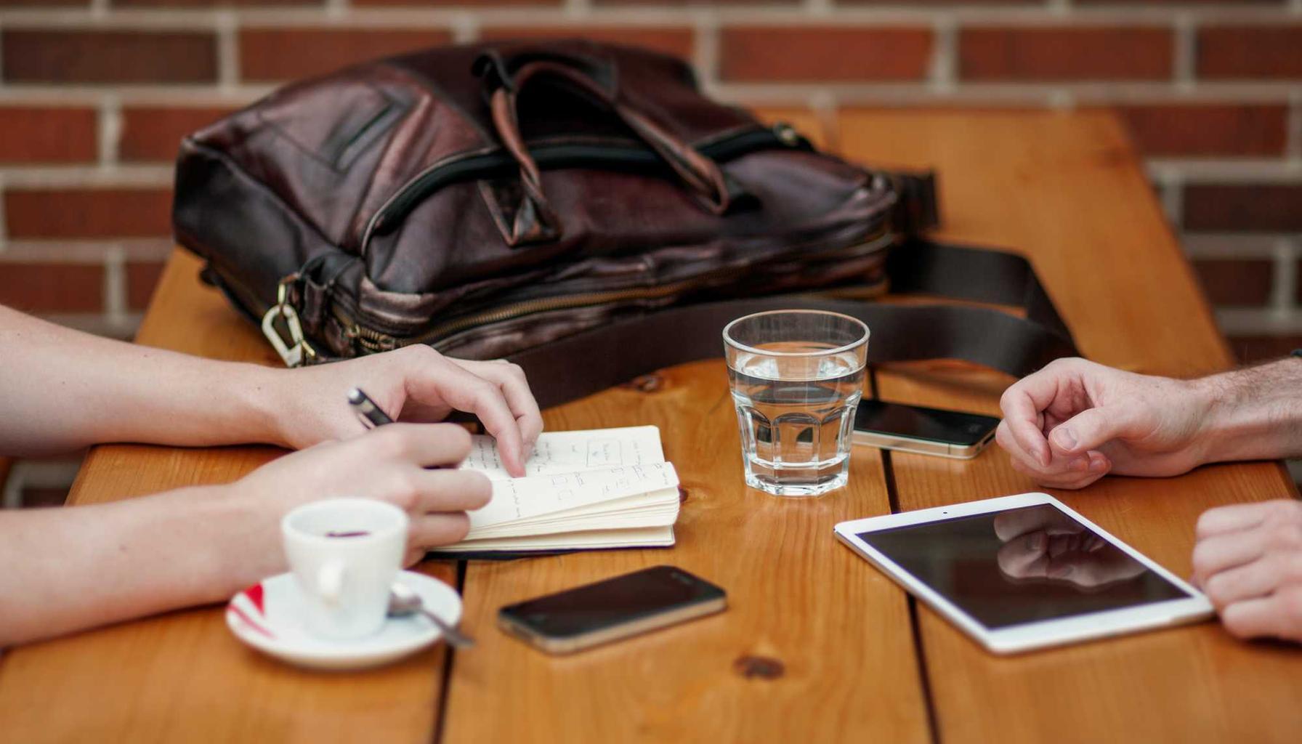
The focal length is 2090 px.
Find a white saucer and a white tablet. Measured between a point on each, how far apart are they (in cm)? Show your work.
White saucer: at (305, 649), depth ≈ 95.6 cm
White tablet: at (1024, 572), depth ≈ 104.9 cm
Offset in the image plane ≈ 34.6 cm
Depth offset = 104.9 - 95.6 = 9.3 cm
Distance = sqrt(offset in the image plane^2 + depth offset^2) = sqrt(34.6^2 + 9.3^2) = 35.8 cm
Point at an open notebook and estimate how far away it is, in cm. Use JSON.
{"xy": [577, 494], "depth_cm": 109.7}
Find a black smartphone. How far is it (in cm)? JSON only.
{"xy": [612, 610], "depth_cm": 101.4}
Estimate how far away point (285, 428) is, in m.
1.18
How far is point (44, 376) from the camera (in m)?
1.20
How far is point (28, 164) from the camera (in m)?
2.00
